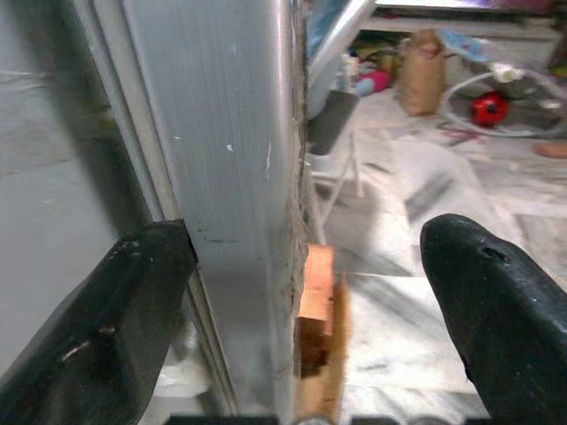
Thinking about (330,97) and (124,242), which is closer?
(124,242)

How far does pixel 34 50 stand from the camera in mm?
69

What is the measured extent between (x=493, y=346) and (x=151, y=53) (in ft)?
0.282

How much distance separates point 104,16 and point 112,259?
4.7 centimetres

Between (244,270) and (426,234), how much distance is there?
5.4 centimetres

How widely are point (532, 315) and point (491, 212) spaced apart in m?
1.374

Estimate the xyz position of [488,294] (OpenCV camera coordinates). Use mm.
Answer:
(40, 16, 71)

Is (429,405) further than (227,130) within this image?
Yes

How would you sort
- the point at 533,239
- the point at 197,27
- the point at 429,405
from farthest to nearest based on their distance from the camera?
the point at 533,239 → the point at 429,405 → the point at 197,27

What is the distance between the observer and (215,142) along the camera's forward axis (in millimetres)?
79

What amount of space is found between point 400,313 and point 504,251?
37.84 inches

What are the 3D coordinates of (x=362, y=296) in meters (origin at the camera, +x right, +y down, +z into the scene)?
(0.213, 0.232, 0.994)

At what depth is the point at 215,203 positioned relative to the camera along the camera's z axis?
3.51 inches

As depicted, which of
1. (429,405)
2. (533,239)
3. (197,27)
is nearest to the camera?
(197,27)

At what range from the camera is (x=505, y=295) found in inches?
2.62

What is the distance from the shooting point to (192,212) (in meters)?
0.091

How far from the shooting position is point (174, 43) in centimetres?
6.8

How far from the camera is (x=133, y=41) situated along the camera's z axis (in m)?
0.068

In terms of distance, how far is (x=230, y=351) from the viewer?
0.509ft

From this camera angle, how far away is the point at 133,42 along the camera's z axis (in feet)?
0.225

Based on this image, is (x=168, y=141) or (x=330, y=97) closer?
(x=168, y=141)

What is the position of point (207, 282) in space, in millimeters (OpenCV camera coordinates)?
(-23, 21, 109)

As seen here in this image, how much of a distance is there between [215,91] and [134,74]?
0.056ft
